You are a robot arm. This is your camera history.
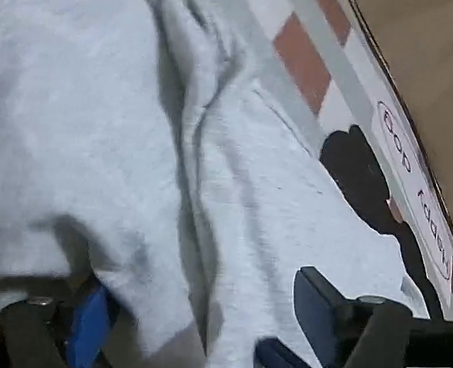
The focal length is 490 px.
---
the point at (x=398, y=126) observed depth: 0.561 m.
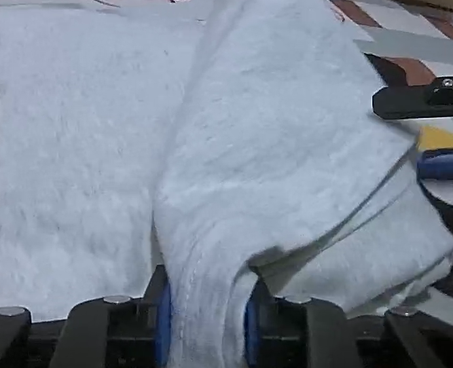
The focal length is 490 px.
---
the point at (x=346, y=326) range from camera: 0.091 m.
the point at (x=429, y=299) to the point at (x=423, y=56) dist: 0.342 m.
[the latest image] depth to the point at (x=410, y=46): 0.512 m.
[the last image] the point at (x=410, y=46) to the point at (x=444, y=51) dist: 0.070 m.
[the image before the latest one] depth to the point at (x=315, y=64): 0.399 m.
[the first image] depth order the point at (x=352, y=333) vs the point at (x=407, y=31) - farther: The point at (x=407, y=31).
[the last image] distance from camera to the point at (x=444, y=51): 0.546 m.
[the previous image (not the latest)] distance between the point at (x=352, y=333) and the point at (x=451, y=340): 0.024 m.
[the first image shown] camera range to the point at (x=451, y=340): 0.088 m.
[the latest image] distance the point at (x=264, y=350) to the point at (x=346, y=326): 0.020 m.
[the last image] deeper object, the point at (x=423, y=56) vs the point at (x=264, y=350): The point at (x=423, y=56).
